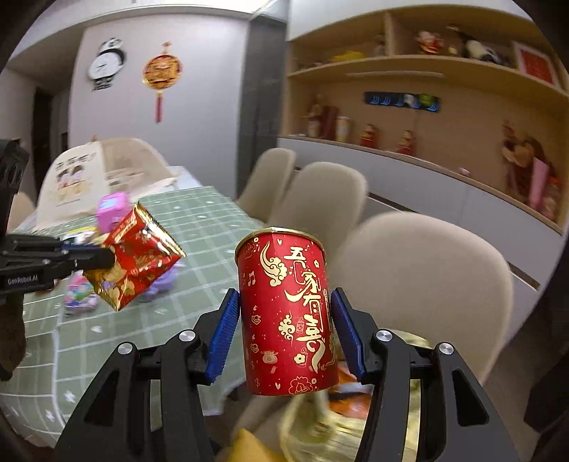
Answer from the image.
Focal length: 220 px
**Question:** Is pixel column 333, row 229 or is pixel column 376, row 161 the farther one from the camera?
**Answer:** pixel column 376, row 161

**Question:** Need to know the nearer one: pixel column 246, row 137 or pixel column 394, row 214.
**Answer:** pixel column 394, row 214

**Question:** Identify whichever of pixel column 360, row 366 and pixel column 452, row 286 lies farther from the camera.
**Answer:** pixel column 452, row 286

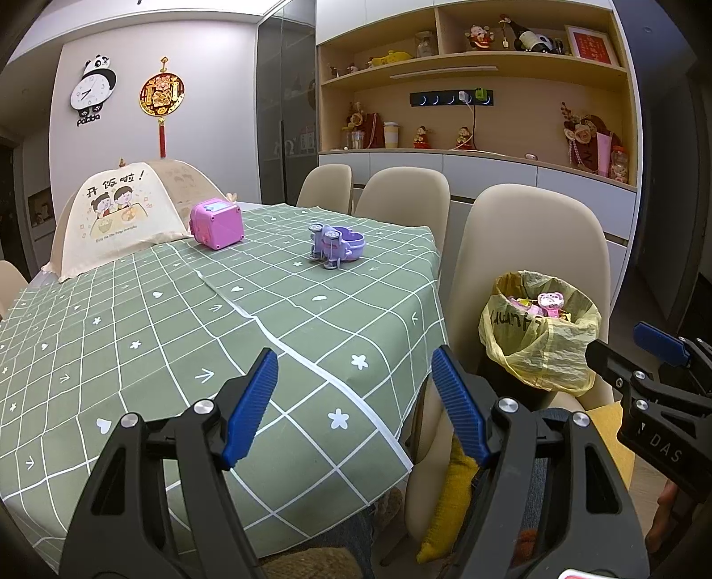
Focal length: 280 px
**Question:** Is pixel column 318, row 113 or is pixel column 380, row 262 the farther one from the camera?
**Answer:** pixel column 318, row 113

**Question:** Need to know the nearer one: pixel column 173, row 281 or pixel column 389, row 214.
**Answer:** pixel column 173, row 281

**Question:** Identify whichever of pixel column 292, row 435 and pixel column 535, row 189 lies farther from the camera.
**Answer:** pixel column 535, row 189

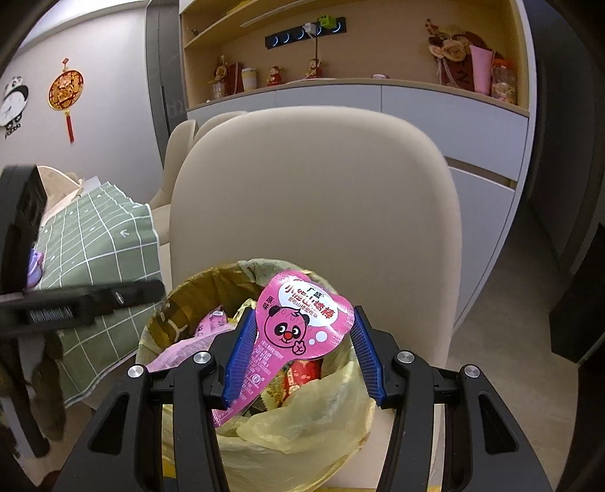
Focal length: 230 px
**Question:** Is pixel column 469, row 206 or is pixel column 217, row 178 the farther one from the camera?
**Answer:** pixel column 469, row 206

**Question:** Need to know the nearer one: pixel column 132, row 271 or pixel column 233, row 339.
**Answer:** pixel column 233, row 339

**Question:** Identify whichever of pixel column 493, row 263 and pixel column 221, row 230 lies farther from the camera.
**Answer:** pixel column 493, row 263

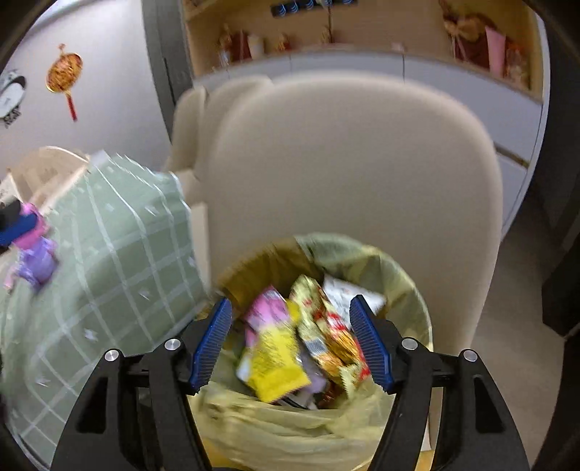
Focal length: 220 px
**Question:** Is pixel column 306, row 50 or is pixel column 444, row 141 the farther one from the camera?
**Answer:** pixel column 306, row 50

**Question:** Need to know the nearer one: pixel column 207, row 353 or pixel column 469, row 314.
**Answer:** pixel column 207, row 353

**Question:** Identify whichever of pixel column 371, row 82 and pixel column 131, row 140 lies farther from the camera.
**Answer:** pixel column 131, row 140

